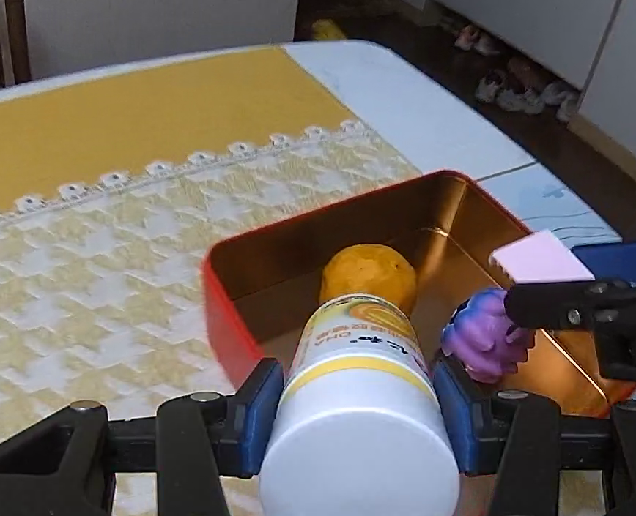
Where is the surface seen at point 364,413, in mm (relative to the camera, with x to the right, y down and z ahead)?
(8, 28, 96)

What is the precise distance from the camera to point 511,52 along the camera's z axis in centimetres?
235.8

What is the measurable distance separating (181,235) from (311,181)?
0.11m

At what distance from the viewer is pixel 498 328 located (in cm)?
27.2

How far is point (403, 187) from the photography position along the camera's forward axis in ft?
1.10

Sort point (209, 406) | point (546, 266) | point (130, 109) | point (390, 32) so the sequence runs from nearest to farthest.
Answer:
point (209, 406) < point (546, 266) < point (130, 109) < point (390, 32)

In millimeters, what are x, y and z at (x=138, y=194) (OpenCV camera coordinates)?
(-135, -47, 393)

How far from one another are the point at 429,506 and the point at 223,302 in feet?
0.57

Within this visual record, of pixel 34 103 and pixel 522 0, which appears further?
pixel 522 0

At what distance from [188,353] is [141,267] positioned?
0.245 ft

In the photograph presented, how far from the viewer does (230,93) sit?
0.50m

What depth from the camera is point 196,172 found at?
417 mm

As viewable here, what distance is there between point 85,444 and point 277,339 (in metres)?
0.23

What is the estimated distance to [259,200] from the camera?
0.40 metres

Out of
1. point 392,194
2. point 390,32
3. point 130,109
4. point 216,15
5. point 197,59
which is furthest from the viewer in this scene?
point 390,32

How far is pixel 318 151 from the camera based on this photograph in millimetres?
456

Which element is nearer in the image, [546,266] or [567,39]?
[546,266]

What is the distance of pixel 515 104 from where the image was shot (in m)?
2.07

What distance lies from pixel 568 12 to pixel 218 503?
228.1 cm

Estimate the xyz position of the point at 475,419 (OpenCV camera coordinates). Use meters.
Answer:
(0.031, 0.033, 0.105)

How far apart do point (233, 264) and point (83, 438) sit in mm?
212

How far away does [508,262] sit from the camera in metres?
0.21

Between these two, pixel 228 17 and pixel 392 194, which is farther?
pixel 228 17
